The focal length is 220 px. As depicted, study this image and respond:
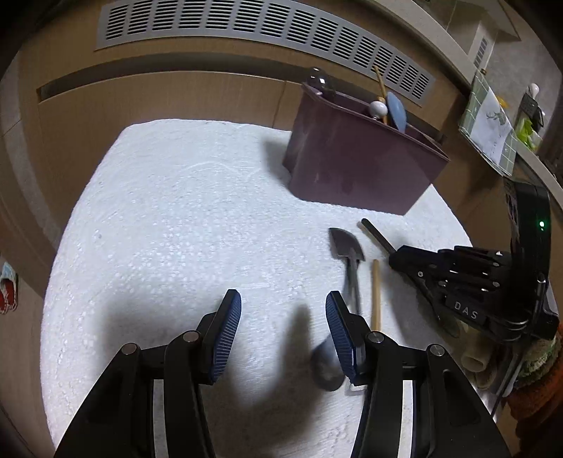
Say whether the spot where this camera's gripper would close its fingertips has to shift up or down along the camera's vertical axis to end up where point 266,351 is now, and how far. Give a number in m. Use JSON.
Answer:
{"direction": "down", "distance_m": 0.035}

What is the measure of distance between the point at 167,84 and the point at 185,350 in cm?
32.7

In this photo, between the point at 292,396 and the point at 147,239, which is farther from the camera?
the point at 147,239

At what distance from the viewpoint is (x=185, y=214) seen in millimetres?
168

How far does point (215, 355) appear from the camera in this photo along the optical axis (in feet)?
0.234

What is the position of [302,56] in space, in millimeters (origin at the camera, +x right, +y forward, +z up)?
(30, 231, 263)

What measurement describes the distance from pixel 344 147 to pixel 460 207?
33.91 inches

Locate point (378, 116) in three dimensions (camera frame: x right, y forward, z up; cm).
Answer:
(11.0, 20.2, 13.9)

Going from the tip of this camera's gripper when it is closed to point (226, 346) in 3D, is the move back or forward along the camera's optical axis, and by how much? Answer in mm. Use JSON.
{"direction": "back", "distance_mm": 43}

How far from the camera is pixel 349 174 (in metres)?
0.200

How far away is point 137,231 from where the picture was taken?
14.4 centimetres

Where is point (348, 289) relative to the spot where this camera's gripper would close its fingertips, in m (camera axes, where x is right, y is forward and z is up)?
(0.054, 0.036, -0.007)

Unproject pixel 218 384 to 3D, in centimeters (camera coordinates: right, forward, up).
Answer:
(-3.6, 10.0, -8.4)

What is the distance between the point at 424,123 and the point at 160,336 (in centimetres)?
56.7

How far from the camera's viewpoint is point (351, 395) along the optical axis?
11.2 cm

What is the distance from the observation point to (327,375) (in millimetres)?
119

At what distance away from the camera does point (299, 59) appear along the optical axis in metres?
0.234

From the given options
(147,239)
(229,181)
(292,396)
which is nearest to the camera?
(292,396)

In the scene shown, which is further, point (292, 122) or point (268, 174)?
point (292, 122)

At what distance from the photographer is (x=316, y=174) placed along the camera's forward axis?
0.198 m

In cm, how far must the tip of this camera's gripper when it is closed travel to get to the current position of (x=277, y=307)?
1.7

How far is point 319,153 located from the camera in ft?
0.593

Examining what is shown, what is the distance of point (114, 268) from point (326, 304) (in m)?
0.146

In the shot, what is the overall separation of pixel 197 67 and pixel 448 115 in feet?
1.745

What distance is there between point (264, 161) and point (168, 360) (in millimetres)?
234

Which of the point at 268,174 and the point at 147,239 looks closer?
the point at 147,239

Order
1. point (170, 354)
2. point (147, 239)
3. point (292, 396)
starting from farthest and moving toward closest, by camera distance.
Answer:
point (147, 239), point (292, 396), point (170, 354)
